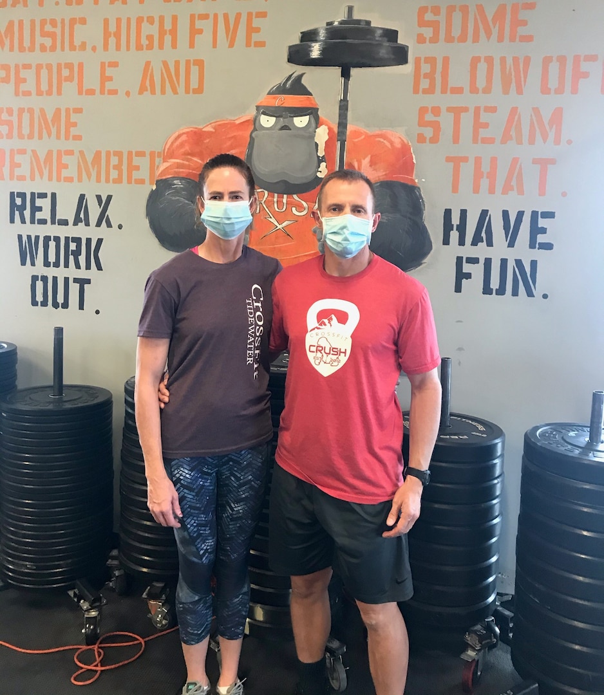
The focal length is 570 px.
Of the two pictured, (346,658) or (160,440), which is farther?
(346,658)

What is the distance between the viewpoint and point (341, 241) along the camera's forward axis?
1421 mm

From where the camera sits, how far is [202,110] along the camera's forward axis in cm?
231

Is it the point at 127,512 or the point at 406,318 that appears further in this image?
the point at 127,512

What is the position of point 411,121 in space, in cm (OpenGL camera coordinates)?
(41, 85, -214)

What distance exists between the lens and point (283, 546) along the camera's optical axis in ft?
5.18

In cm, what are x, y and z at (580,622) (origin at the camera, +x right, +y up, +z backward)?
(80, -79, -163)

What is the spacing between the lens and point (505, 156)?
2078mm

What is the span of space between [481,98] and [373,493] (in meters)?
1.50

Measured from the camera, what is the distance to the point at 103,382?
2.59 metres

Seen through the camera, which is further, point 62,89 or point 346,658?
point 62,89

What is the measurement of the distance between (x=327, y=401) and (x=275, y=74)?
1.44 m

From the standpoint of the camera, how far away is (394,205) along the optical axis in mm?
2184

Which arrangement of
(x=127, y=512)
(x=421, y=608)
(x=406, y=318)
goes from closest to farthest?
1. (x=406, y=318)
2. (x=421, y=608)
3. (x=127, y=512)

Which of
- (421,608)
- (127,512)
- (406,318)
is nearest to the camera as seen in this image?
(406,318)

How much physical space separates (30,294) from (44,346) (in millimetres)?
244

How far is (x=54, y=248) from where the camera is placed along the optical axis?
8.37 ft

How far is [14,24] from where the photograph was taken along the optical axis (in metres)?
2.46

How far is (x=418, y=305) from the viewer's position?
1421mm

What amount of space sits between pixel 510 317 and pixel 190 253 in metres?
1.25

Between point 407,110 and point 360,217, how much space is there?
923mm

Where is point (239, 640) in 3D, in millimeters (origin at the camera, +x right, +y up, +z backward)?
(-187, -876, -1700)

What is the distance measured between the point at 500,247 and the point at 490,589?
1210mm
